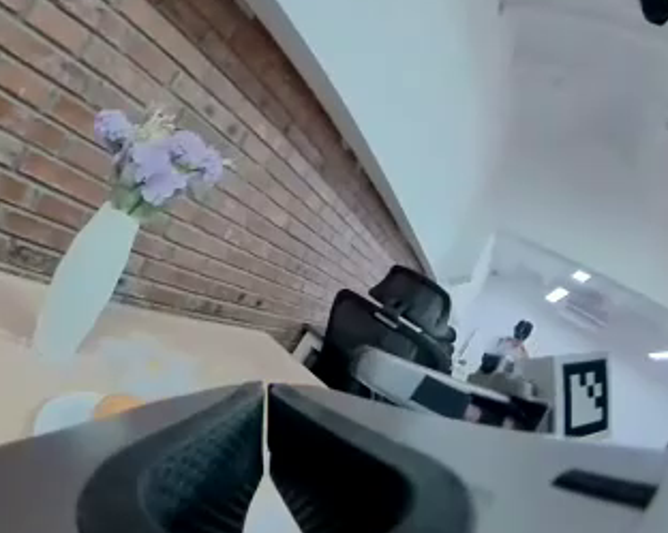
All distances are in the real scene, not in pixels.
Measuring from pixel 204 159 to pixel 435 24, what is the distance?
1158 mm

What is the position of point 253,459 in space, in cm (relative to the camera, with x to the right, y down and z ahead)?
(-2.5, 6.6, 10.1)

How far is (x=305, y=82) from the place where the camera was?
833 millimetres

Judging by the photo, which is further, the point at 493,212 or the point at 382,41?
the point at 493,212

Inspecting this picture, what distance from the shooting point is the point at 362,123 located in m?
0.92

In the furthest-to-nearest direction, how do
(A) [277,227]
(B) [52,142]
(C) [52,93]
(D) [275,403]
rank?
(A) [277,227], (B) [52,142], (C) [52,93], (D) [275,403]

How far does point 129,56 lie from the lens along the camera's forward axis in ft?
1.48

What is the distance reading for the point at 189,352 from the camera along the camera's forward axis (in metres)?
0.59

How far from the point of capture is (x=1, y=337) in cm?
26.2

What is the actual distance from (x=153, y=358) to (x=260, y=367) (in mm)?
304

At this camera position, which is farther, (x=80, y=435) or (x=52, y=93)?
(x=52, y=93)

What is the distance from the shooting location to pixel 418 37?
95.5 centimetres

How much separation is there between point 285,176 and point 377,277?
47.48 inches

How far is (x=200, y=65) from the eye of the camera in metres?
0.58

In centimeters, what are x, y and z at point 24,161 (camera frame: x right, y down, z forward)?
(-54.0, -17.5, 38.9)

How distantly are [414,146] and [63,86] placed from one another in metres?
1.21

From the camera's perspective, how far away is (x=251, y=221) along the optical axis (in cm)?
94.1

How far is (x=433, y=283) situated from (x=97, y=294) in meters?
1.16

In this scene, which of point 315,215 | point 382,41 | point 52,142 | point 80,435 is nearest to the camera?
point 80,435

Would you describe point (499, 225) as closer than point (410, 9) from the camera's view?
No

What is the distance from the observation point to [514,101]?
256.9 centimetres

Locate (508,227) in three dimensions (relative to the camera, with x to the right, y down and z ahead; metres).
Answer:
(1.579, -0.314, 2.837)

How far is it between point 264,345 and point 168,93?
69.9cm
